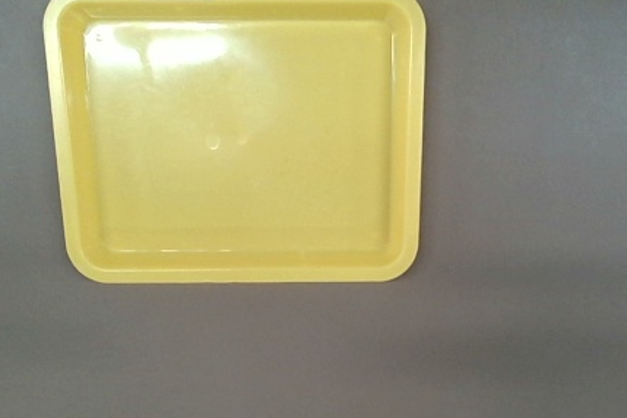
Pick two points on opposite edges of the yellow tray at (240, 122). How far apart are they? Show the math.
Real size ≈ 33.4 cm
Edge pixels: (54, 133), (421, 133)
Apparent size = 421 − 54 = 367 px
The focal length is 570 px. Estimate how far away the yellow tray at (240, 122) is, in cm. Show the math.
Depth = focal length × real size / apparent size = 570 × 33.4 / 367 = 51.9 cm
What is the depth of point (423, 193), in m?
0.554
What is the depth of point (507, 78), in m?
0.531
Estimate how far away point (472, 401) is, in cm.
60.3
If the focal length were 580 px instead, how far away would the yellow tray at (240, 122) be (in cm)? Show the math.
Depth = focal length × real size / apparent size = 580 × 33.4 / 367 = 52.8 cm
